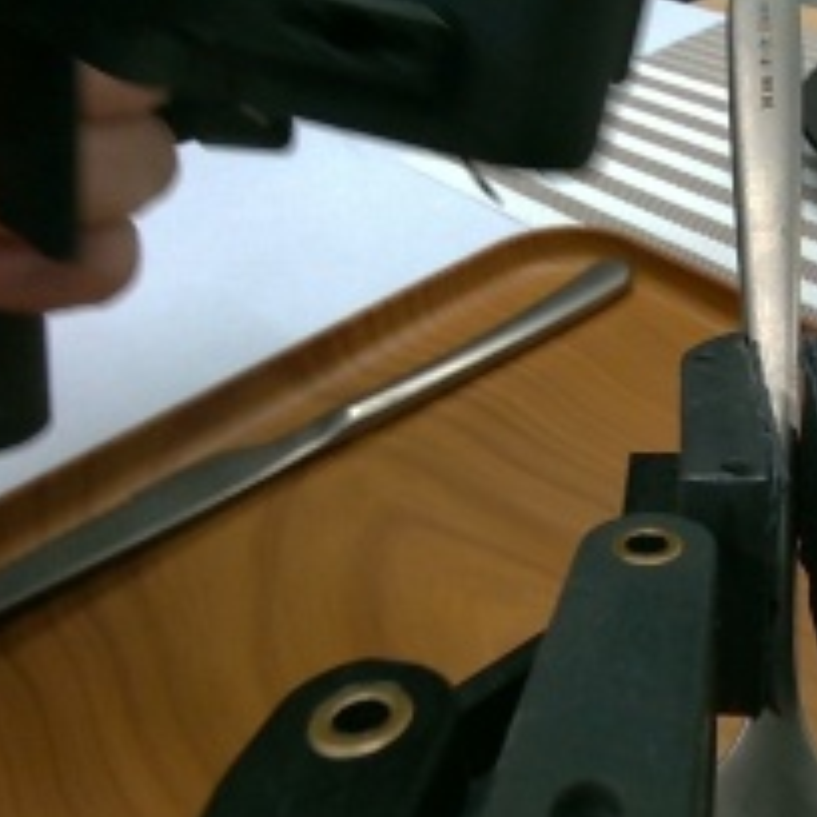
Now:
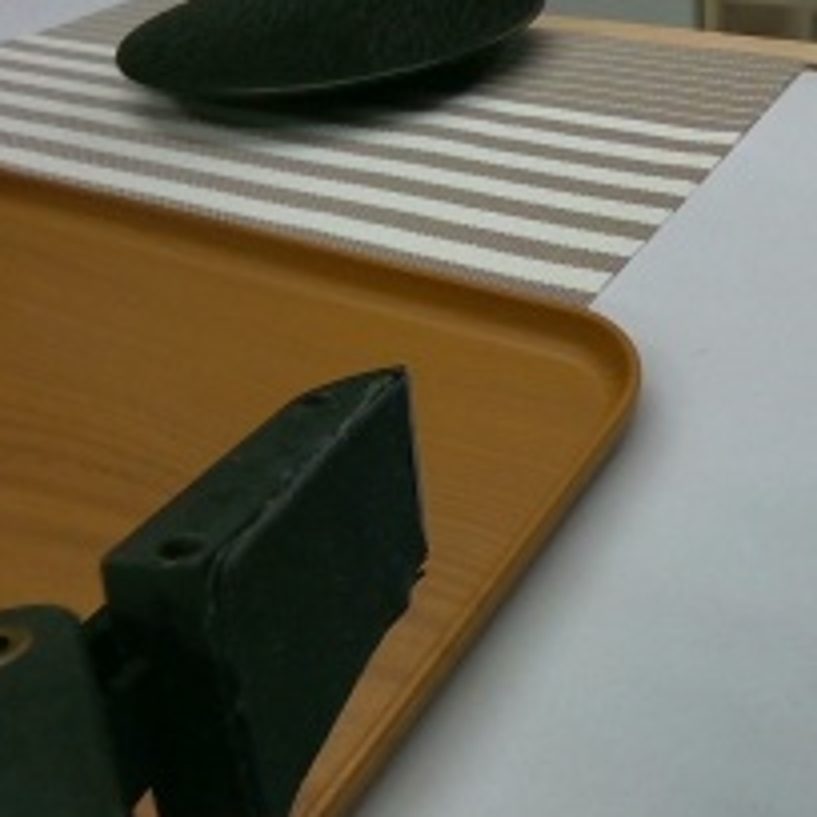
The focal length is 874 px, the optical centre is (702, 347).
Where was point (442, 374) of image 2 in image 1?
out of view
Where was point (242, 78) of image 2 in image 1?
out of view
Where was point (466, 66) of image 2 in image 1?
out of view
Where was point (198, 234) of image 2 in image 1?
out of view
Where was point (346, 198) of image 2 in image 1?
out of view
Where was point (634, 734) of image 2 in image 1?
out of view
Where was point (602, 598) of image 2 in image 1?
out of view
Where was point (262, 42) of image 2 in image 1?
out of view
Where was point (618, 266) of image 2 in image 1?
out of view
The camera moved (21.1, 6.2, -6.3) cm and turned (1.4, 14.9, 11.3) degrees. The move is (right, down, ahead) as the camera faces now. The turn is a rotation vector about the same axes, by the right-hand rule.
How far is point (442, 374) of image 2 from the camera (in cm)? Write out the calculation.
Match in image 1: out of view, so can't triangulate
Depth ≈ 24.1 cm
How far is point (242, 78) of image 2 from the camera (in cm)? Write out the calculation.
Match in image 1: out of view, so can't triangulate
Depth ≈ 41.4 cm
